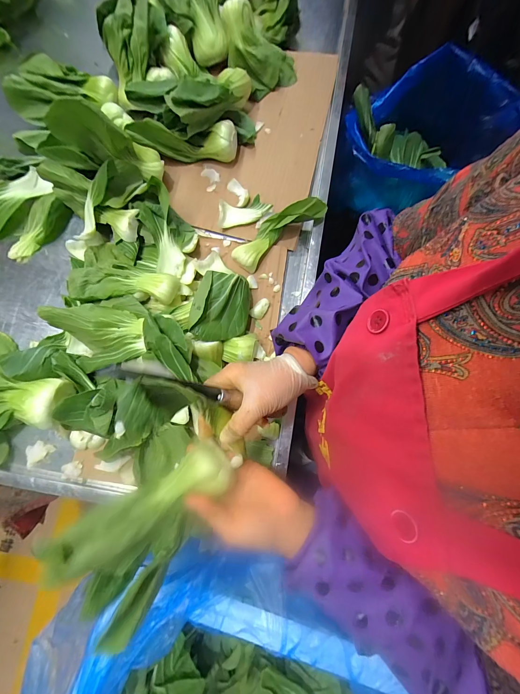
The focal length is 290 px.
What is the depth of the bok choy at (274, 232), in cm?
50.0
